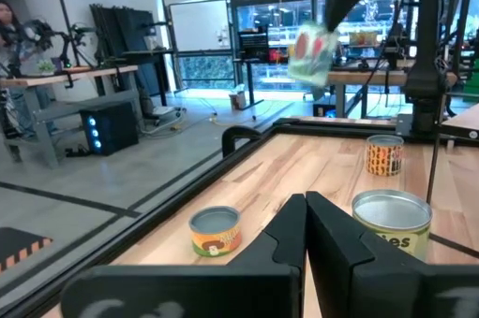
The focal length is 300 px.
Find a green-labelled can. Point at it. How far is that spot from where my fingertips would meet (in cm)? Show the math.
Where the fingertips would meet: at (303, 205), depth ≈ 11.0 cm
Green-labelled can: at (390, 210), depth ≈ 26.7 cm
Ahead = object depth − fingertip depth = 26.7 − 11.0 = 15.7 cm
Right of the fingertips ≈ 9.1 cm
Down from the fingertips ≈ 3.2 cm
Distance = √(ahead² + right² + down²) = √(15.7² + 9.1² + 3.2²) = 18.4 cm
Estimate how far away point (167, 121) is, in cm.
396.3
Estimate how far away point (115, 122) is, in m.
3.040
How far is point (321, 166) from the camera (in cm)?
59.7
